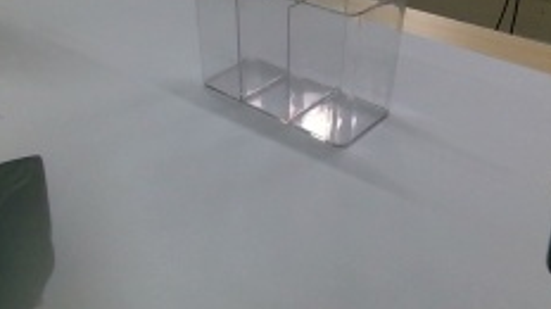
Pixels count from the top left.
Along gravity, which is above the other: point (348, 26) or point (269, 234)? point (348, 26)
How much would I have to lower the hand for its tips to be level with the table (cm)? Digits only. 11.7
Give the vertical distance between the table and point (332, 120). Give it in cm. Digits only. 1.9
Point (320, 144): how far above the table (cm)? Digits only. 0.0
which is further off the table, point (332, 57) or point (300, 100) point (332, 57)
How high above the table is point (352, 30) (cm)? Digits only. 7.8
